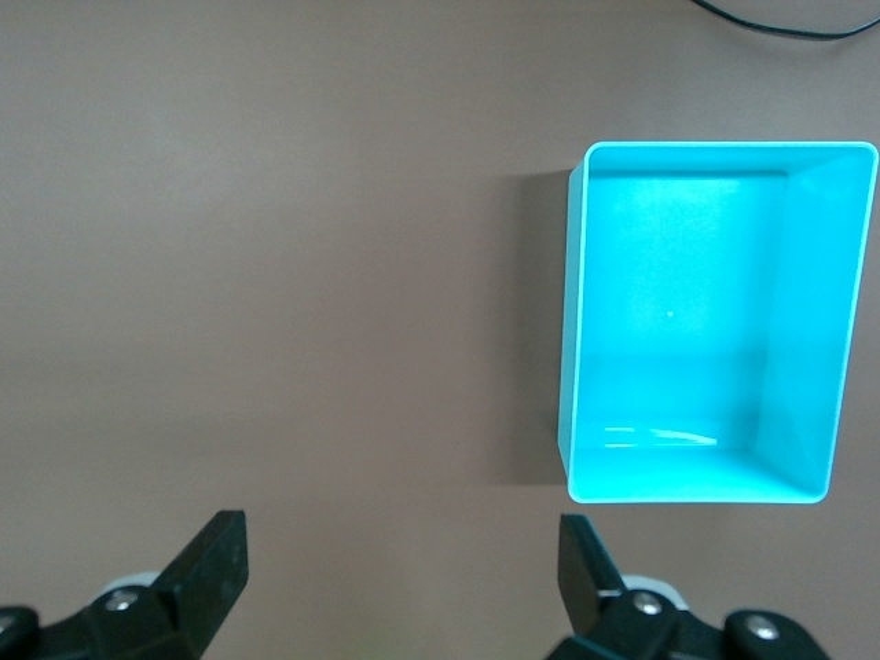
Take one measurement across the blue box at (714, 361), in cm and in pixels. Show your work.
Real size ≈ 31.9 cm
Edge pixels: (709, 500), (724, 143)
Size in the image = sqrt((724 - 709)^2 + (500 - 143)^2) = 357 px
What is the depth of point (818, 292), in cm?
49.3
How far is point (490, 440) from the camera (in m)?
0.588
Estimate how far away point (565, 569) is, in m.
0.139
